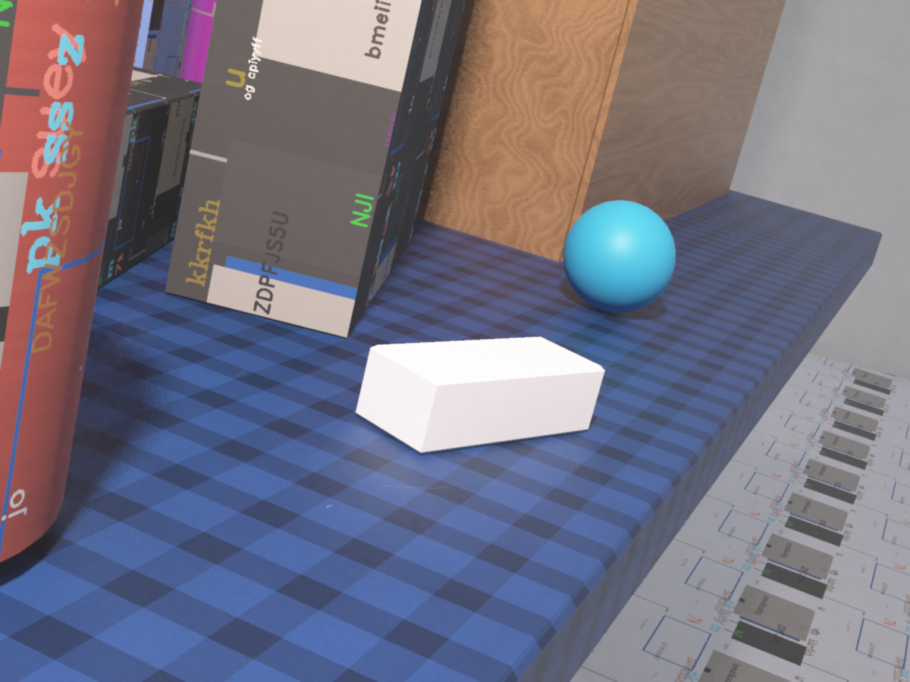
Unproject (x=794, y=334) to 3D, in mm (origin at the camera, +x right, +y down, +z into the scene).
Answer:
(153, -3, 562)

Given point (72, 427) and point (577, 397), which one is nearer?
point (72, 427)

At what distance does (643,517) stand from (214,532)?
11.4cm

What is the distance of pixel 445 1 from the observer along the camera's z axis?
43.6cm

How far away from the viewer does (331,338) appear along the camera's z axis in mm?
389

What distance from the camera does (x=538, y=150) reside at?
1.924ft

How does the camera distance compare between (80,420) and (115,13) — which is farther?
(80,420)

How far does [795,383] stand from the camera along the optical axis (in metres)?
3.201

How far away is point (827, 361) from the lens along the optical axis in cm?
352.8

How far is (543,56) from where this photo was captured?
0.578 m

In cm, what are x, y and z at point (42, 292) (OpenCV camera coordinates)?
(-6.4, -0.8, 19.3)

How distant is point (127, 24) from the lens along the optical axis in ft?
0.639

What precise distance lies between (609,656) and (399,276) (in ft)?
3.946

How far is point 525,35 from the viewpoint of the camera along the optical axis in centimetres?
57.9

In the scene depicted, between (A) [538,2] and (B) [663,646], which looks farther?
(B) [663,646]

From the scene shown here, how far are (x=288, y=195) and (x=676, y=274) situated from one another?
0.301 metres

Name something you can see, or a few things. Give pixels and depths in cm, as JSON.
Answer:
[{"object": "block", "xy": [477, 392], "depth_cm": 31.7}]

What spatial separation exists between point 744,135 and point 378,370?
2.546 feet
